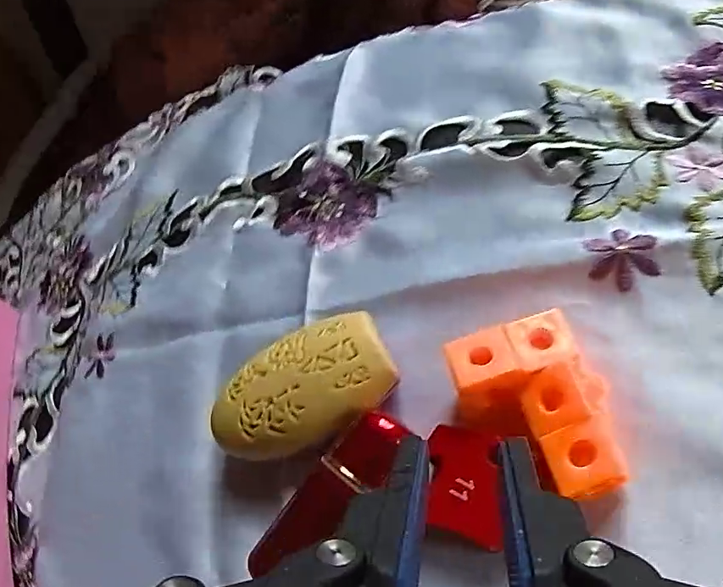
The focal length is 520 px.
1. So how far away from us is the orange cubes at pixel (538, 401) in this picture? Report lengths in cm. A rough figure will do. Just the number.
15
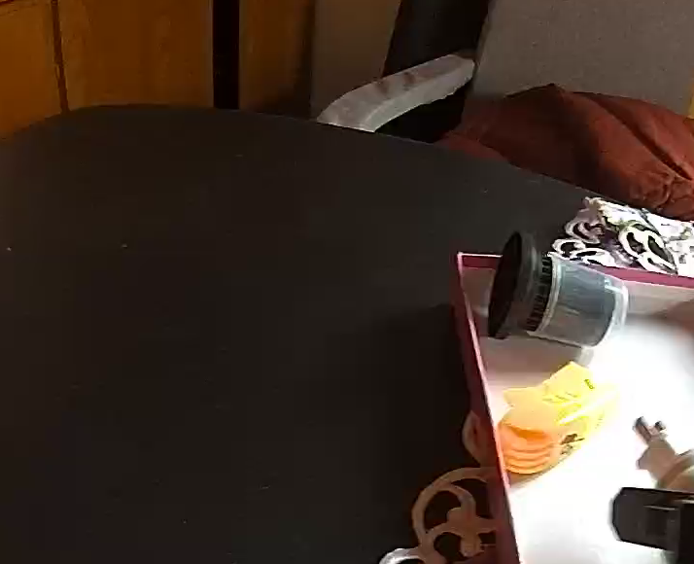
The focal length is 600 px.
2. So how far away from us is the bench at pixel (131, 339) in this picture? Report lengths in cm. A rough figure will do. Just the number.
31
